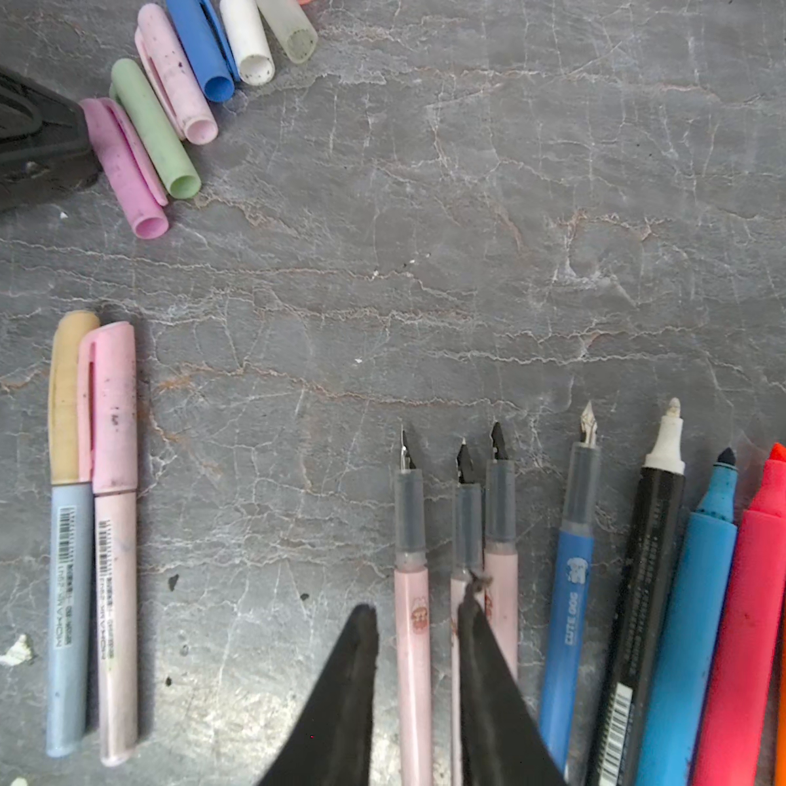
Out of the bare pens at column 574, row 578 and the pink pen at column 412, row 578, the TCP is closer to the pink pen.
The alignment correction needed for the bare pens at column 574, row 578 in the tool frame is 5.7 cm right and 3.9 cm down.
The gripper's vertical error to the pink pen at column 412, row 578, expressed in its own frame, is 3.7 cm down.
